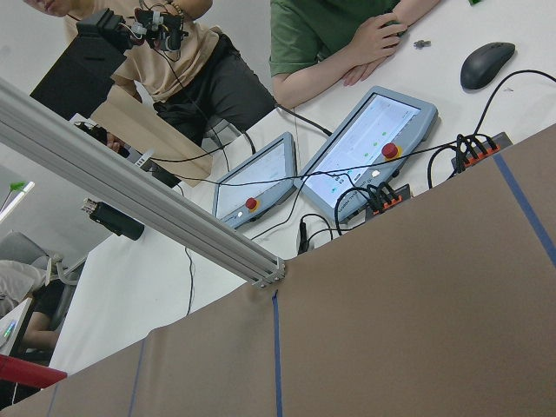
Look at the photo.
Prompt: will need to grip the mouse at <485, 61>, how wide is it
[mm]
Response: approx. 61 mm

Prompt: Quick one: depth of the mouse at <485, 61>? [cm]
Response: approx. 74 cm

